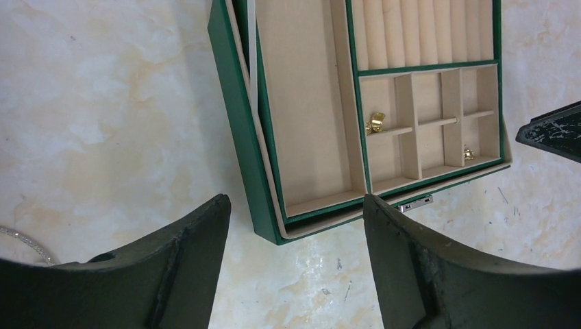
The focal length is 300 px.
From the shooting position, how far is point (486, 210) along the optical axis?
0.331 meters

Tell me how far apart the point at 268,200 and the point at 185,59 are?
0.133m

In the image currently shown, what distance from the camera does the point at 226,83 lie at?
0.216 meters

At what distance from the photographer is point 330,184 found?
0.206m

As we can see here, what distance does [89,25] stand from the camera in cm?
20.8

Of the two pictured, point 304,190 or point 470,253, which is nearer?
point 470,253

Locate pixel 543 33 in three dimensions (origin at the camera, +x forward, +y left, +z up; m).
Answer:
(0.401, -0.340, 0.180)

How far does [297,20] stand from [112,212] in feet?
0.589

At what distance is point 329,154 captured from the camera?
204mm

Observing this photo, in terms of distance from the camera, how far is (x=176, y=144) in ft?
0.727

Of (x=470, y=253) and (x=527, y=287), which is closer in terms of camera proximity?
(x=527, y=287)

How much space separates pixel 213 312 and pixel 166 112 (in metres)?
0.154

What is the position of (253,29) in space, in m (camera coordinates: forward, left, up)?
(0.167, 0.024, 0.077)

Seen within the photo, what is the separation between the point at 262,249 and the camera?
0.237m

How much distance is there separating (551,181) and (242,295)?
41.0 cm

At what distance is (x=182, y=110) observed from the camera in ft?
0.739

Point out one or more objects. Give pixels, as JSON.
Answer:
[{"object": "thin silvery chain", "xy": [27, 241]}]

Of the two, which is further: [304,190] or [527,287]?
[304,190]
